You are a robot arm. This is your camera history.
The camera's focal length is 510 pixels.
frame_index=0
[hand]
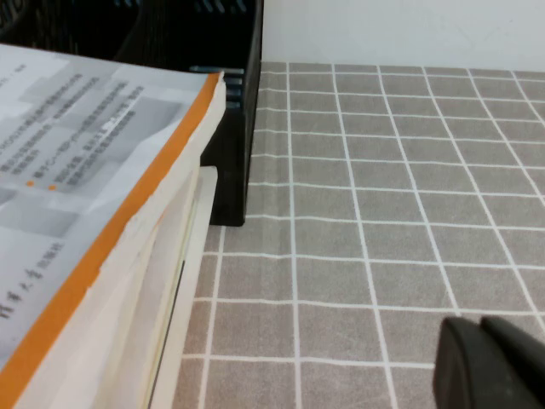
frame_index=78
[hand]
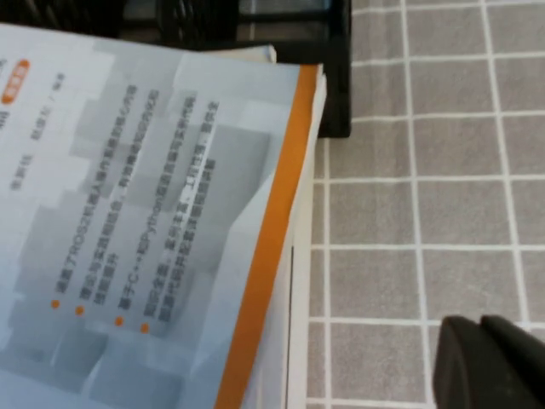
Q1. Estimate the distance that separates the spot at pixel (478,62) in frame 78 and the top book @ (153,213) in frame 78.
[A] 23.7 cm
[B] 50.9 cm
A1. [A] 23.7 cm

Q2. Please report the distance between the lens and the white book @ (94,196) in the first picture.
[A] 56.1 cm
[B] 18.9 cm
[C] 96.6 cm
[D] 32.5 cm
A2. [B] 18.9 cm

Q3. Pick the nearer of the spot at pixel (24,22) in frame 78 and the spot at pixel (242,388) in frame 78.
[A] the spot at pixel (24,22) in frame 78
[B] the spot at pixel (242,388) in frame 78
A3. [B] the spot at pixel (242,388) in frame 78

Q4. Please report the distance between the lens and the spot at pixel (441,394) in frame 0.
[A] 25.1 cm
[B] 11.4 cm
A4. [B] 11.4 cm

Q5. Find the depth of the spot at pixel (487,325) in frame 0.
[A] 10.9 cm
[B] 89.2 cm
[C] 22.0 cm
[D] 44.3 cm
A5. [A] 10.9 cm

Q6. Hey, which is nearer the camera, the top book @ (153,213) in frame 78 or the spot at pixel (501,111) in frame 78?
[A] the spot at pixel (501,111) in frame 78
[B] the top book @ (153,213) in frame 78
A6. [B] the top book @ (153,213) in frame 78

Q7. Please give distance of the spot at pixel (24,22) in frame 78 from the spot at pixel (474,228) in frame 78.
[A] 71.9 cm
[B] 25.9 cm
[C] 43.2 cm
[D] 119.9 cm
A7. [B] 25.9 cm

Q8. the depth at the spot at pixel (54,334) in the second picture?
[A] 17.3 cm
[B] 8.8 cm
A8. [A] 17.3 cm

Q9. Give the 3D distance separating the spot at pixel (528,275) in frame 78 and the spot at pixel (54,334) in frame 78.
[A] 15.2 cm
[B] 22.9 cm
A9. [B] 22.9 cm

